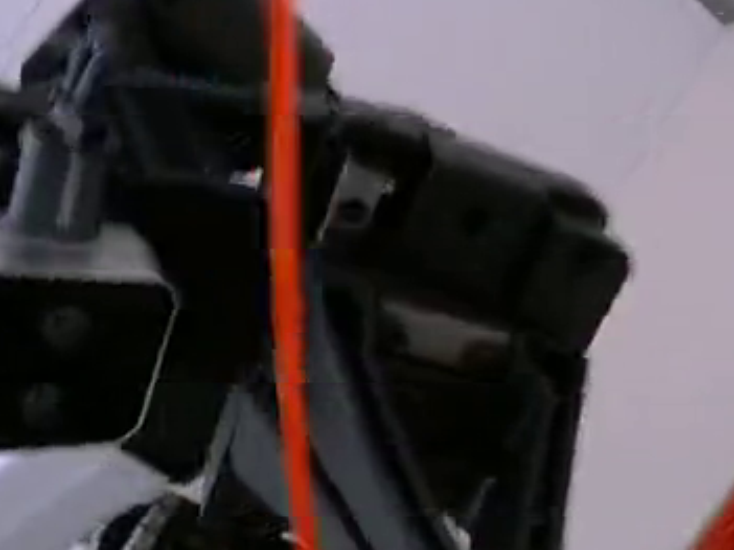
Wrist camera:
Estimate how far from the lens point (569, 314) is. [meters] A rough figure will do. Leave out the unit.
0.17
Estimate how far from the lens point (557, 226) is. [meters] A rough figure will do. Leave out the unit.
0.17
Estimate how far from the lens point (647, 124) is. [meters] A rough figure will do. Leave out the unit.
0.92
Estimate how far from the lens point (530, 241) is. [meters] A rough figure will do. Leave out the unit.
0.17
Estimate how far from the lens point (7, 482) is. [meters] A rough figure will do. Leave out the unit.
0.31
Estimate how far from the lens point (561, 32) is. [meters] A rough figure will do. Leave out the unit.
0.87
